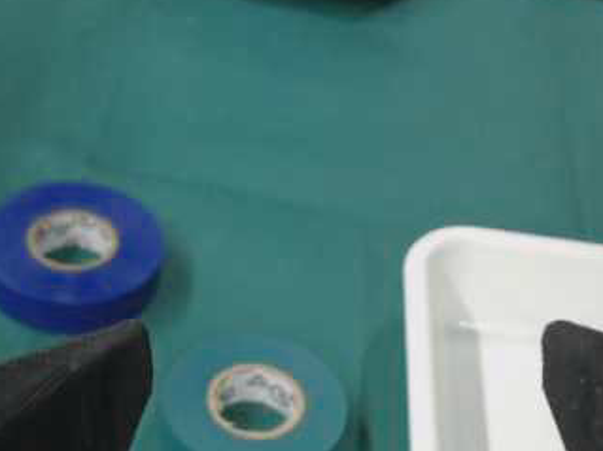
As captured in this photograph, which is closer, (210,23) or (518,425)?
(518,425)

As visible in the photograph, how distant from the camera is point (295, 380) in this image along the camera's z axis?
1.550 feet

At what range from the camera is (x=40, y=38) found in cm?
62.7

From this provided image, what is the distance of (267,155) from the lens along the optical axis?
1.940ft

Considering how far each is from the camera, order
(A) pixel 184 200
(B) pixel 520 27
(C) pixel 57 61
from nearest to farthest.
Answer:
1. (A) pixel 184 200
2. (C) pixel 57 61
3. (B) pixel 520 27

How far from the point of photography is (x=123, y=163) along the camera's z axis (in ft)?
1.870

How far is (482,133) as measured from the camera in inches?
24.93

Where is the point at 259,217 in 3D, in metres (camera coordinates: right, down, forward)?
(-0.019, -0.003, 0.558)

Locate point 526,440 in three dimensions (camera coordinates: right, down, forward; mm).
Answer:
(91, 87, 487)

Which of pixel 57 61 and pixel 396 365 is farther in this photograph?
pixel 57 61

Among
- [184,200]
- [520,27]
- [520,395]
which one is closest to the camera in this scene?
[520,395]

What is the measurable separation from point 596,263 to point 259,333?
0.145 metres

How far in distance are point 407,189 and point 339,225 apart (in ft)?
0.150

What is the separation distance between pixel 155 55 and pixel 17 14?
73mm

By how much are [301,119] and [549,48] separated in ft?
0.569

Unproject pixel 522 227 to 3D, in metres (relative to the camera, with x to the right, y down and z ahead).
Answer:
(0.106, 0.001, 0.584)

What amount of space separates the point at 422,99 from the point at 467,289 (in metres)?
0.157

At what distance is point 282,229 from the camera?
0.555 m

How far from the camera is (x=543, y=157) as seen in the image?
2.058 feet

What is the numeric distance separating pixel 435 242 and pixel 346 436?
90 millimetres

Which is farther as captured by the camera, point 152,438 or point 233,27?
point 233,27

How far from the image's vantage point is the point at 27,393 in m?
0.119

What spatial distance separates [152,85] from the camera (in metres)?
0.615
